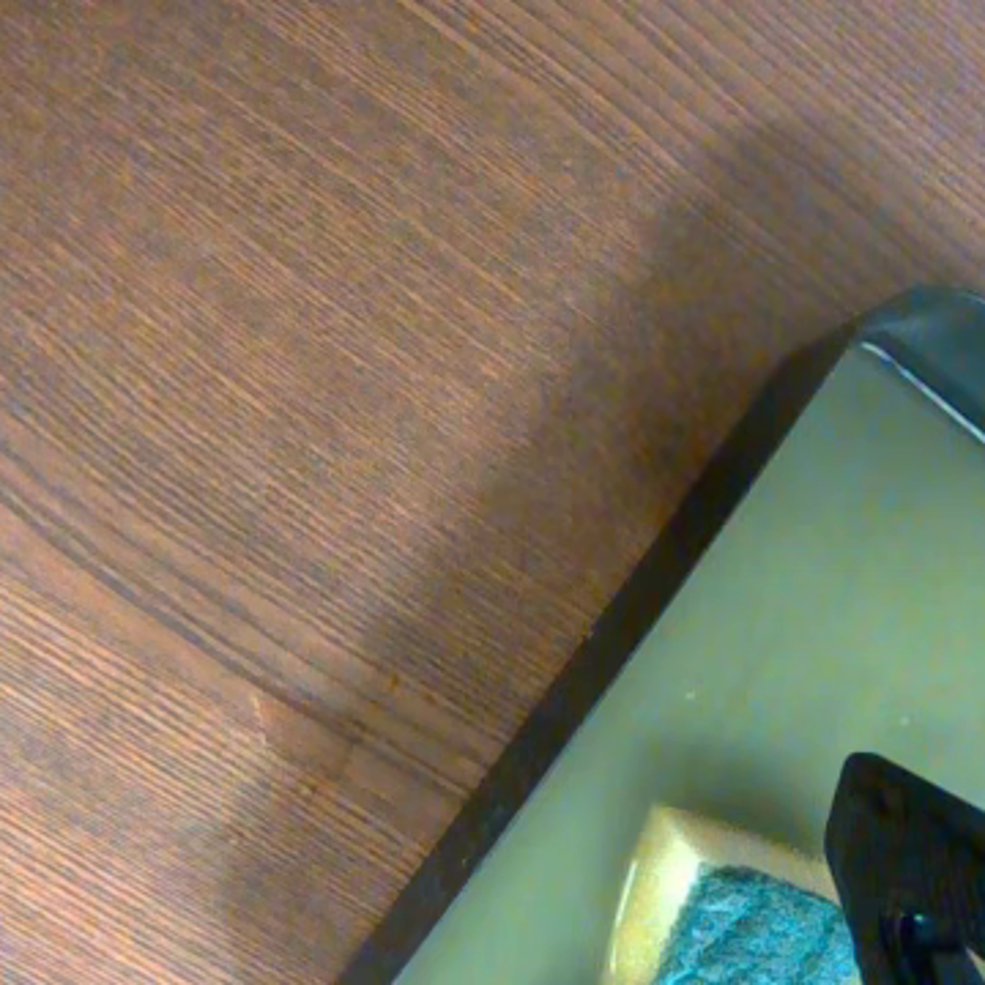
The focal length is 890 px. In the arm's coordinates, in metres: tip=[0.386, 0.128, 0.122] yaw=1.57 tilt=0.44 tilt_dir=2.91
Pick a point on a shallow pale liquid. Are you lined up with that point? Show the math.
Shallow pale liquid: at (904, 619)
Spot straight below the gripper: (342, 613)
Error right in the image: about 0.153 m
Error up in the image: about -0.003 m
Image right, in the arm's axes = (cos(yaw), sin(yaw)) = (cos(1.57), sin(1.57)) = (0.001, 1.000)
Image up, in the arm's axes = (-sin(yaw), cos(yaw)) = (-1.000, 0.001)
Move = error right * image right + error up * image up = 0.153 * (0.001, 1.000) + (-0.003) * (-1.000, 0.001) = (0.003, 0.153) m
Target = tip + move = (0.386, 0.128) + (0.003, 0.153) = (0.389, 0.281) m
Length of the move = sqrt(0.003^2 + 0.153^2) = 0.153 m
Lined up (within 0.02 m)? 0.153 >= 0.02, so no
